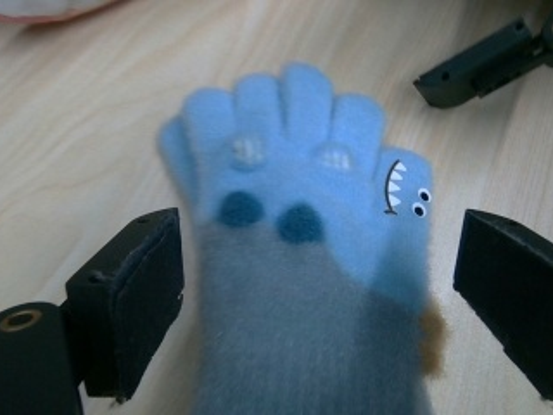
[request] Please tell me the depth of the surface at (63, 159) as seen from the camera.
[reply] About 13.7 cm from the camera.
[request] Please report the distance between the lens and the surface at (242, 63).
[reply] Roughly 16.0 cm.
[request] The surface at (529, 75) or the surface at (427, 348), farther from camera?
[reply] The surface at (529, 75).
